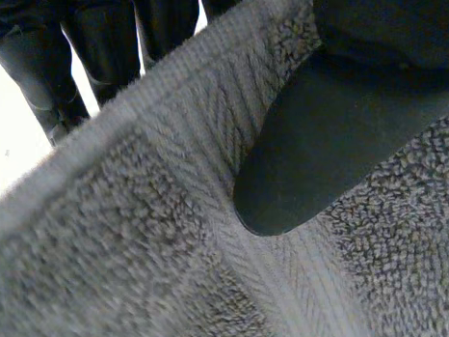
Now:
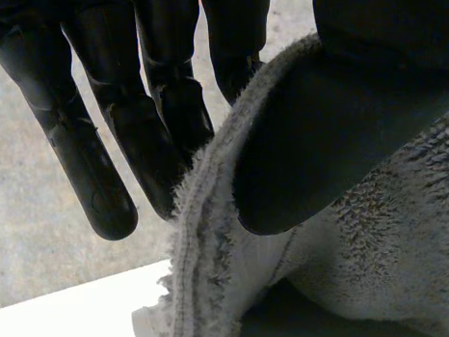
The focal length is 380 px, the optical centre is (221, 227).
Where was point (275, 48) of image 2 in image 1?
hidden
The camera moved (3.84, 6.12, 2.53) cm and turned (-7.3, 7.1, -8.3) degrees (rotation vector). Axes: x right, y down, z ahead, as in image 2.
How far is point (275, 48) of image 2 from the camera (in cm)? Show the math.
Same point in image 1: hidden, so can't triangulate
Depth by eye ≈ 68.4 cm
